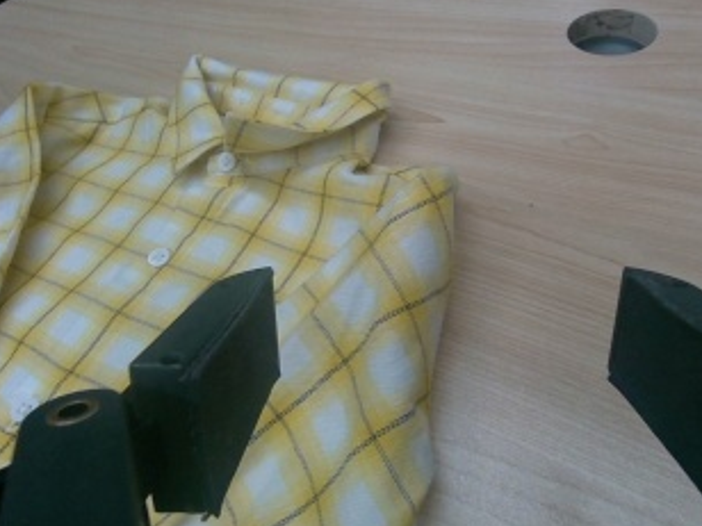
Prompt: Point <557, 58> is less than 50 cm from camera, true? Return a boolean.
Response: True

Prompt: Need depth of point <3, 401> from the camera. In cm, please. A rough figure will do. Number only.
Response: 22

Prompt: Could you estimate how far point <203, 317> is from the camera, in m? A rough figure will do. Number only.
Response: 0.08

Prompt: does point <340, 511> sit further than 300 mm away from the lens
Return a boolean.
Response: False

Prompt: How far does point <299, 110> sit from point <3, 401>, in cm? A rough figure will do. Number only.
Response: 19

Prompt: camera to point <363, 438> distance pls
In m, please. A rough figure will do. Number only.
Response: 0.15

